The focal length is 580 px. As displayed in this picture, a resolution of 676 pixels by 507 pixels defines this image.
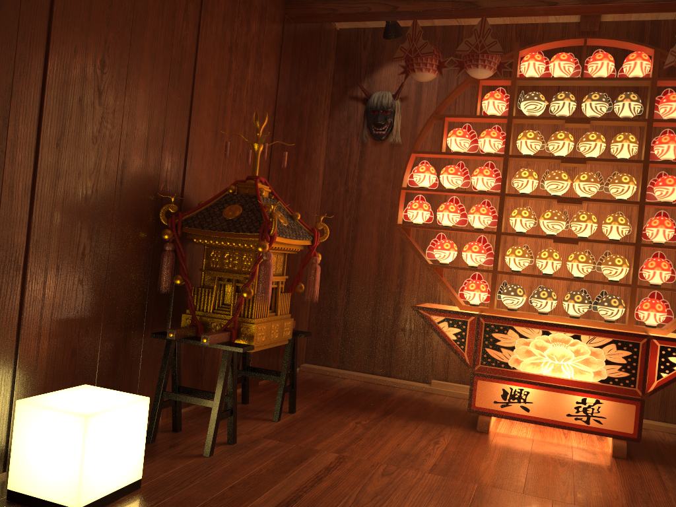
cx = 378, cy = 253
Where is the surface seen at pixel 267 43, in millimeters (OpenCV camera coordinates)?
(-647, -1221, 3398)

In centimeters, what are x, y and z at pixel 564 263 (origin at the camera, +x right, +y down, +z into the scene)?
(121, 6, 379)

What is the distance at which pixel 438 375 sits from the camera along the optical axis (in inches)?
158

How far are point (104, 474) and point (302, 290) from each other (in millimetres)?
1332

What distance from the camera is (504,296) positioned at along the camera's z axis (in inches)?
130

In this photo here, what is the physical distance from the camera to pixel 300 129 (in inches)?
153

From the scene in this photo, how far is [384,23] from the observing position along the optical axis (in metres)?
4.16

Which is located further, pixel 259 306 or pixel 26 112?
pixel 259 306

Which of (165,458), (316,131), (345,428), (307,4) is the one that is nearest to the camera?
(165,458)

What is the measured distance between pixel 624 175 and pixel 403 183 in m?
1.23

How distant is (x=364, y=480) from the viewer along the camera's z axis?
2.29 meters

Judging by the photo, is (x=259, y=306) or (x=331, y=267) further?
(x=331, y=267)

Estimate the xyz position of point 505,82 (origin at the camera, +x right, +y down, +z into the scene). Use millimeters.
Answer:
(728, -986, 3359)

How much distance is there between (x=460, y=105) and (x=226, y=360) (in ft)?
8.15

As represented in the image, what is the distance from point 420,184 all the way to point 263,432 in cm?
165

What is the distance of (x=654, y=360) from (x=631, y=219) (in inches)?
42.6

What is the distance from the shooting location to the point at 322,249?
4.31 metres

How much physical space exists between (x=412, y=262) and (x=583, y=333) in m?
1.39

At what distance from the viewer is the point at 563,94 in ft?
10.6

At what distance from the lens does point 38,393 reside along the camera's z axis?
2100 mm

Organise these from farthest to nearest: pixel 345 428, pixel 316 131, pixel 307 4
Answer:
pixel 316 131, pixel 307 4, pixel 345 428

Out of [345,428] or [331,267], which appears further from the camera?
[331,267]

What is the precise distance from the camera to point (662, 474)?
271cm
